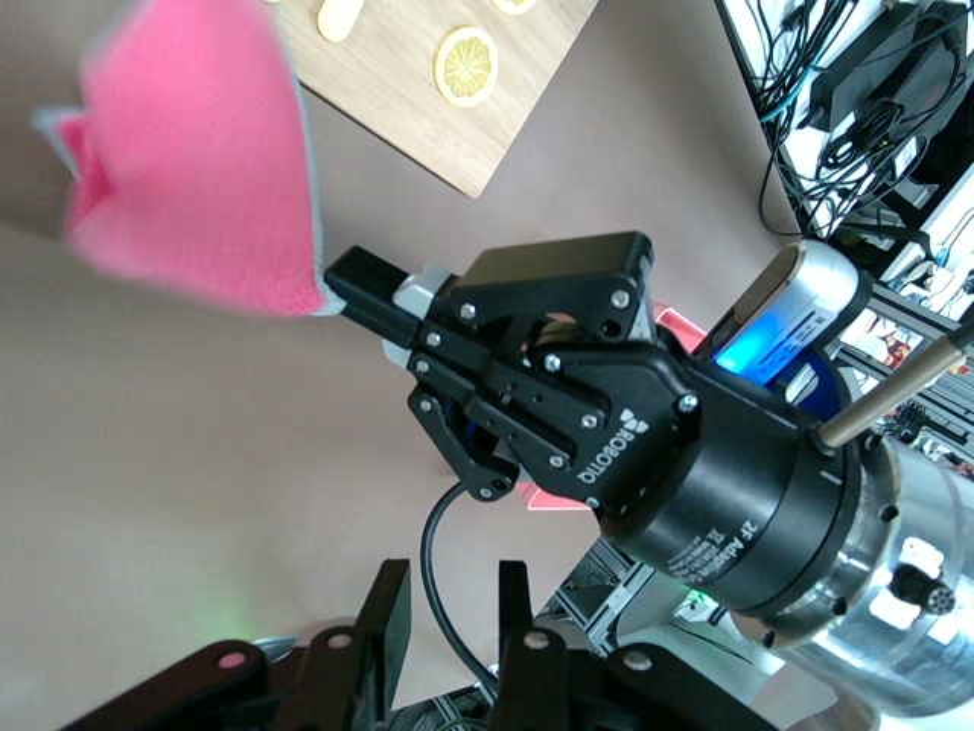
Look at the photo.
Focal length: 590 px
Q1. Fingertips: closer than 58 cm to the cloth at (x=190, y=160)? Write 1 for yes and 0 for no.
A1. 1

